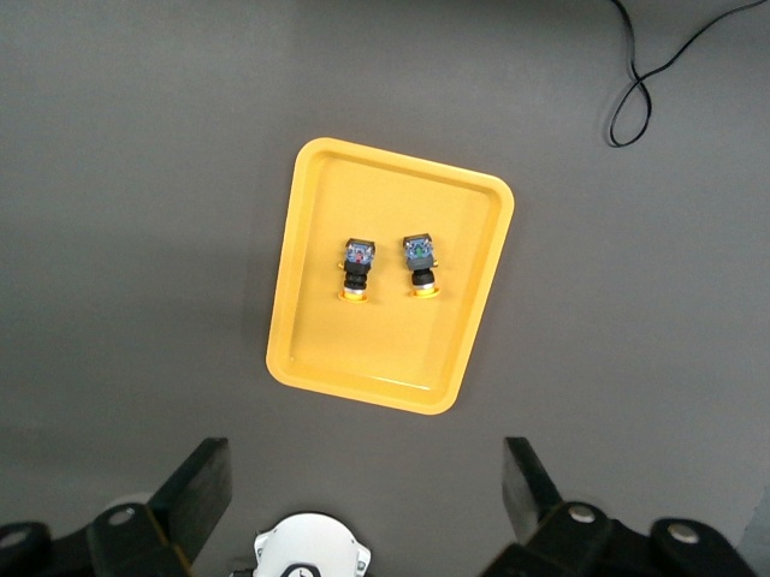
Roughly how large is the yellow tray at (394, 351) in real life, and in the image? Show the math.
Real size ≈ 33.2 cm
Opposite edges: (355, 399), (411, 158)
Apparent size = √((411 - 355)² + (399 - 158)²) = 247 px
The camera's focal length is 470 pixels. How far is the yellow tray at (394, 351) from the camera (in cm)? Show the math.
Depth = focal length · real size / apparent size = 470 · 33.2 / 247 = 63.2 cm
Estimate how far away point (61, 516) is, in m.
0.77
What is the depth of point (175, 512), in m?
0.12
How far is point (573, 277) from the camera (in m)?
0.61
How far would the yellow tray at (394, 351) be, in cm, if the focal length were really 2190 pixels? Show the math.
Depth = focal length · real size / apparent size = 2190 · 33.2 / 247 = 294.4 cm
